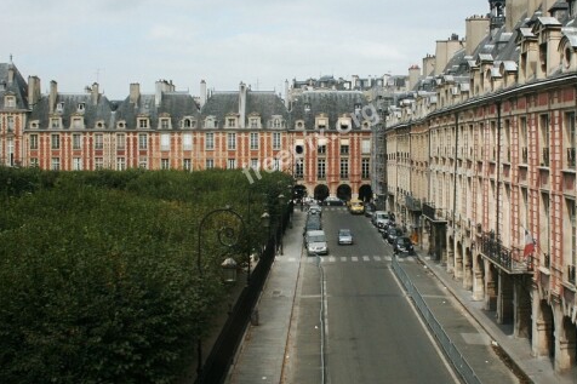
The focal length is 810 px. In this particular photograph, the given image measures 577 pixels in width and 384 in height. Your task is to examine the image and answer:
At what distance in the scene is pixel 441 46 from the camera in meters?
62.3

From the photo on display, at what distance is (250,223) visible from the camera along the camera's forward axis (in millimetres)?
39242

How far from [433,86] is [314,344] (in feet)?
106

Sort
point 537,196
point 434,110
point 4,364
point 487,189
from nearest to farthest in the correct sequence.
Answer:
point 4,364 < point 537,196 < point 487,189 < point 434,110

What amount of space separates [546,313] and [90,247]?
1567 centimetres

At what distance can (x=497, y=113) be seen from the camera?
3244 cm

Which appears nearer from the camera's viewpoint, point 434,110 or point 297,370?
point 297,370

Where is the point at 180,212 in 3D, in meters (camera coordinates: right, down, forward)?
(-4.39, 0.83, 33.38)

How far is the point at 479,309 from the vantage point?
36.0 metres

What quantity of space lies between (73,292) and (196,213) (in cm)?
1689

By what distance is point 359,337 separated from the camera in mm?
31314

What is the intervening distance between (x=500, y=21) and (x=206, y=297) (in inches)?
1258

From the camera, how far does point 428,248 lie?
55180mm

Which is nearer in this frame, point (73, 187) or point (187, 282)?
point (187, 282)

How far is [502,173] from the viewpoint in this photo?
31.8 metres

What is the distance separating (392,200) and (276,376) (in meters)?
53.3

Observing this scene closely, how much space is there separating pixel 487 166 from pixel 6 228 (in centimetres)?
1918

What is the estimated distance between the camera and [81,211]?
32568 millimetres

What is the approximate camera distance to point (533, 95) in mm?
27028

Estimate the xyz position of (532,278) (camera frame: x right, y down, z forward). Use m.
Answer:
(8.35, 2.95, 27.39)

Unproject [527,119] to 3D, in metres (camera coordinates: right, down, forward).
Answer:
(8.38, -2.54, 27.99)

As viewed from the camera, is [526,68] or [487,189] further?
[487,189]

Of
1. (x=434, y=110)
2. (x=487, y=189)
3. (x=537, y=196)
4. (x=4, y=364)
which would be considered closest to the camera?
(x=4, y=364)
